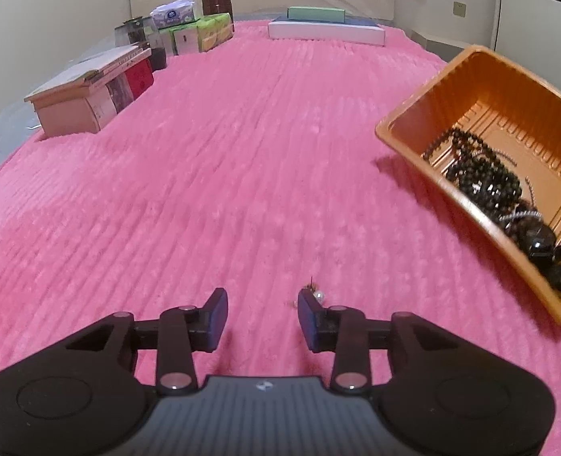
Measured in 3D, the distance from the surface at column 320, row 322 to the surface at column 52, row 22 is 156 cm.
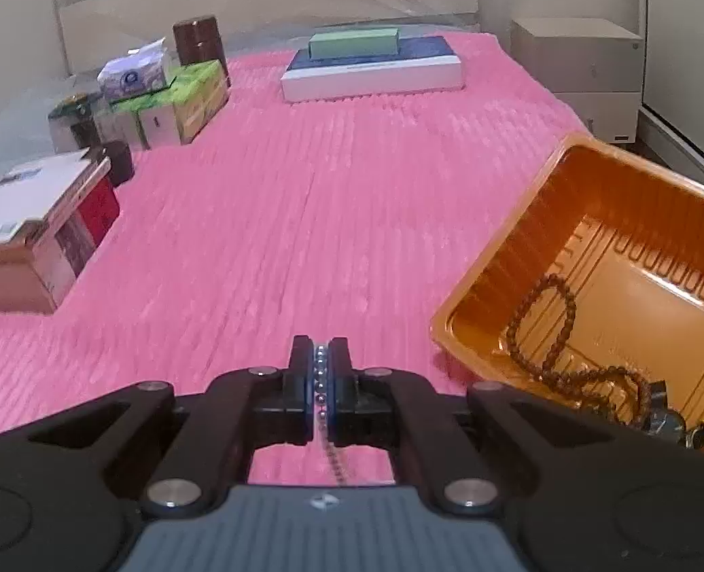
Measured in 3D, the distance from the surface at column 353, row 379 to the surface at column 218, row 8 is 174 cm.
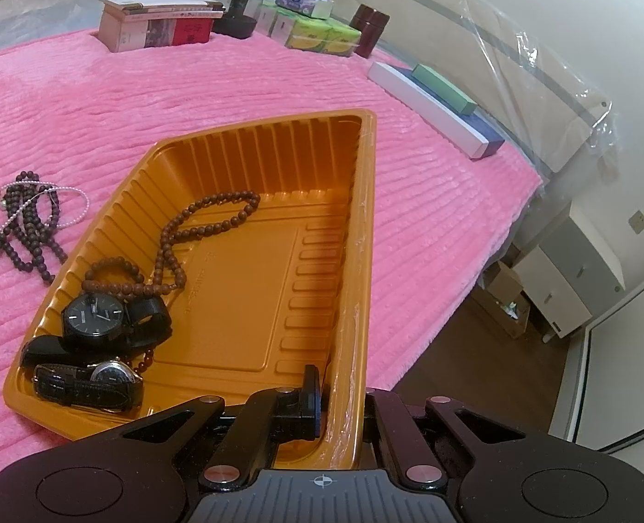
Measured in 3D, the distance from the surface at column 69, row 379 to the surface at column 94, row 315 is 4 cm.
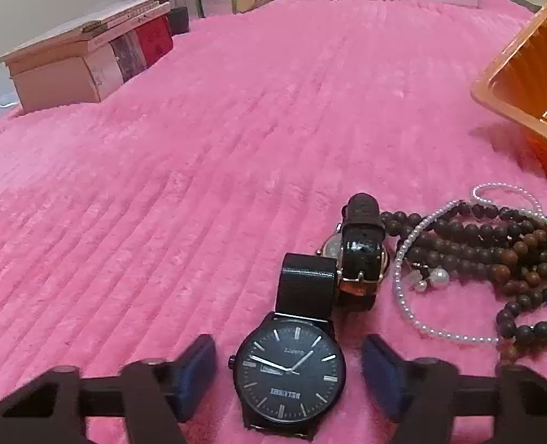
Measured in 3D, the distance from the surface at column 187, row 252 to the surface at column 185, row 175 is 8 cm.
